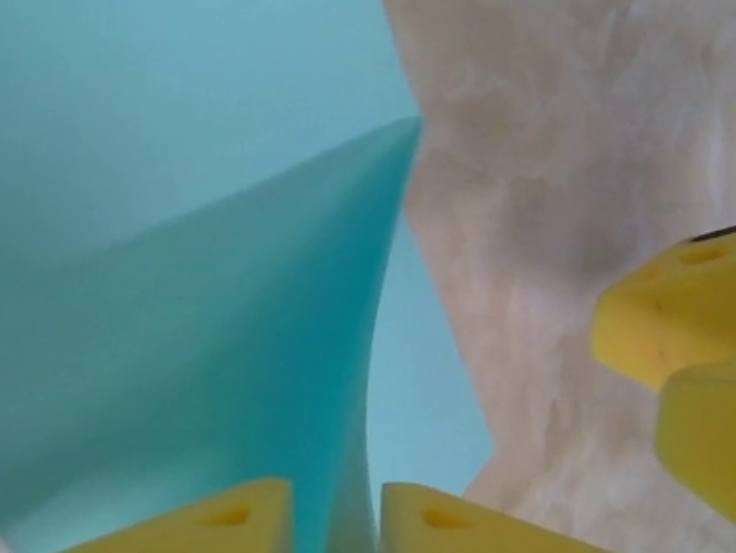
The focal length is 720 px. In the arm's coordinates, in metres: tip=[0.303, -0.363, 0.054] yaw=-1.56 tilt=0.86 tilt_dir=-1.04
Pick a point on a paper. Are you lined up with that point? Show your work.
Paper: pixel (64, 30)
Going straight down, the gripper lands at: (178, 444)
Gap right in the image ~ -0.018 m
Gap up in the image ~ 0.065 m
Image right, in the arm's axes = (cos(yaw), sin(yaw)) = (cos(-1.56), sin(-1.56)) = (0.011, -1.000)
Image up, in the arm's axes = (-sin(yaw), cos(yaw)) = (1.000, 0.011)
Move = gap right * image right + gap up * image up = -0.018 * (0.011, -1.000) + 0.065 * (1.000, 0.011) = (0.065, 0.019) m
Goal = tip + move = (0.303, -0.363) + (0.065, 0.019) = (0.368, -0.344) m
Distance to move = sqrt(0.065**2 + 0.019**2) = 0.068 m
Lined up (within 0.02 m)? 0.068 >= 0.02, so no
